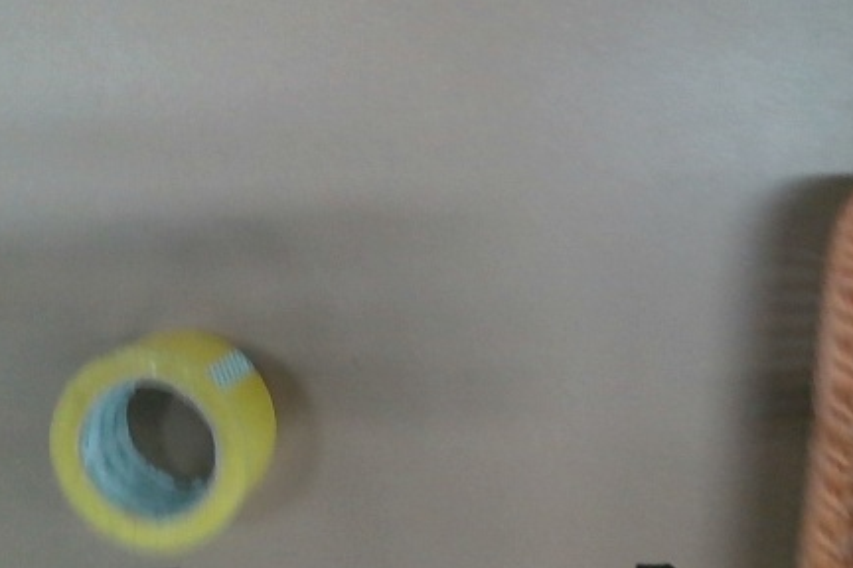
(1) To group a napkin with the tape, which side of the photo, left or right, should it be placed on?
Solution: left
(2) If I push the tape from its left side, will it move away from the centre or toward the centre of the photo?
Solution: toward the centre
